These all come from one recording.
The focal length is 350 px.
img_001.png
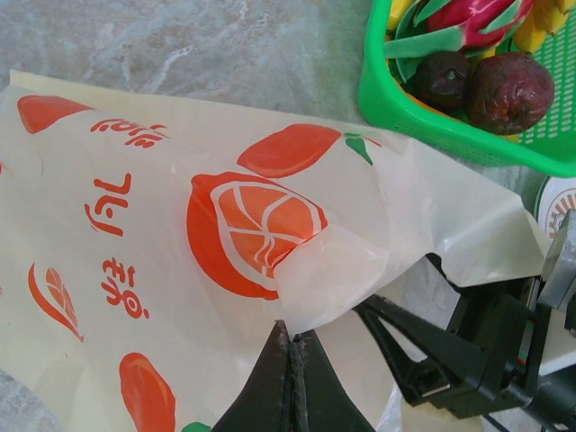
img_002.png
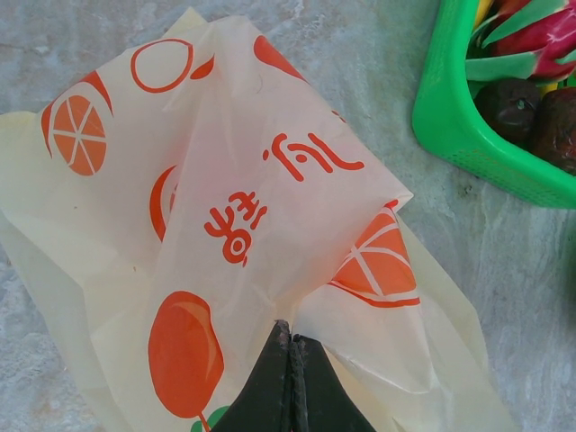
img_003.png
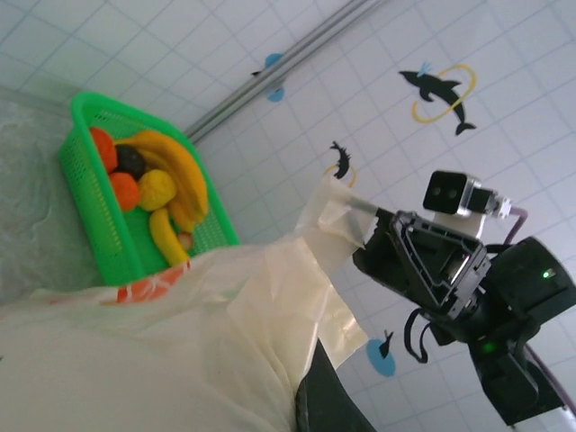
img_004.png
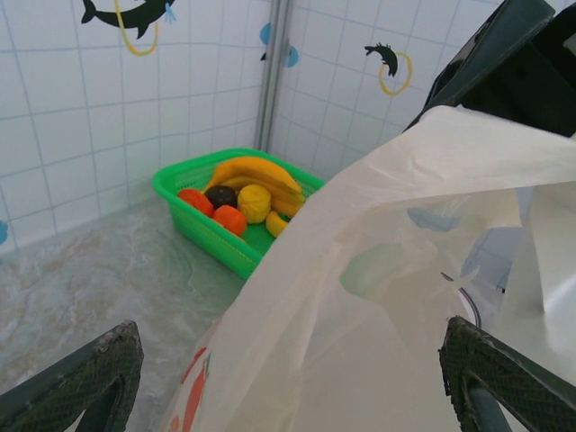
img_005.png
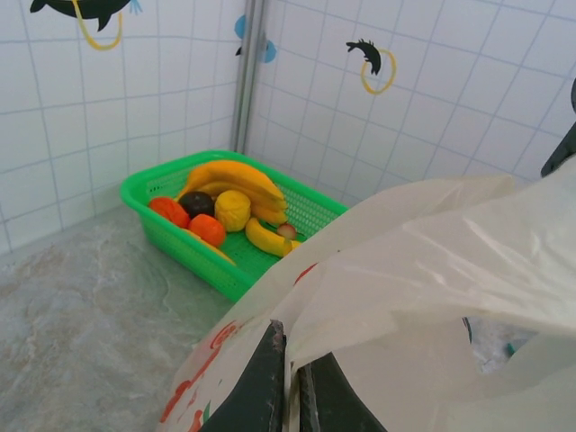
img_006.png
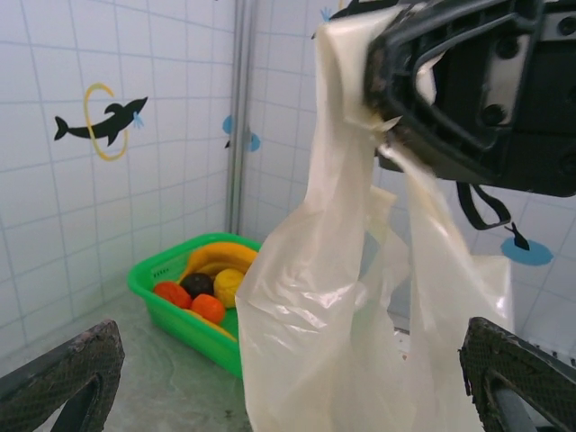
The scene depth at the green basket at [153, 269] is 64.7 cm.
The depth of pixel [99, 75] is 56.2 cm.
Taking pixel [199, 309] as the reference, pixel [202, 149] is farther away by 20.9 cm.
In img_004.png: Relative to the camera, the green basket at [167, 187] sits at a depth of 61.0 cm.
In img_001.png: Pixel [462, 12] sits 33.5 cm from the camera.
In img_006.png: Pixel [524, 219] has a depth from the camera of 64.8 cm.
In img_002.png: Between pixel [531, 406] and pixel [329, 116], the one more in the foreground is pixel [329, 116].
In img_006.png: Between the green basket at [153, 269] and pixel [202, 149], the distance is 30.6 cm.
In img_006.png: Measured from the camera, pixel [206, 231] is 91.9 cm away.
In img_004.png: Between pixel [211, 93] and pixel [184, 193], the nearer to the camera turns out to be pixel [184, 193].
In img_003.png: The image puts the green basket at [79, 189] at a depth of 49.2 cm.
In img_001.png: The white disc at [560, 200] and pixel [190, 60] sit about 46.0 cm from each other.
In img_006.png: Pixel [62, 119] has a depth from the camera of 53.3 cm.
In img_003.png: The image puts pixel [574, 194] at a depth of 63.0 cm.
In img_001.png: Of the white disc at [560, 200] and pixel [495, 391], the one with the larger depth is the white disc at [560, 200].
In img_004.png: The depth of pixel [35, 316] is 45.1 cm.
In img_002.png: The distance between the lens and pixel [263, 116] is 15.4 cm.
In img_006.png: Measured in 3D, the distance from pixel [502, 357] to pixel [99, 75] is 65.1 cm.
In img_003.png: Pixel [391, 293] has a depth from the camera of 73.9 cm.
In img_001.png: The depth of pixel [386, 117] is 34.0 cm.
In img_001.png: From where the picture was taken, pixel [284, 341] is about 7.9 cm away.
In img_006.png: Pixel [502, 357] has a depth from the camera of 7.8 cm.
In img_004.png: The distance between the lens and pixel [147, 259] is 56.8 cm.
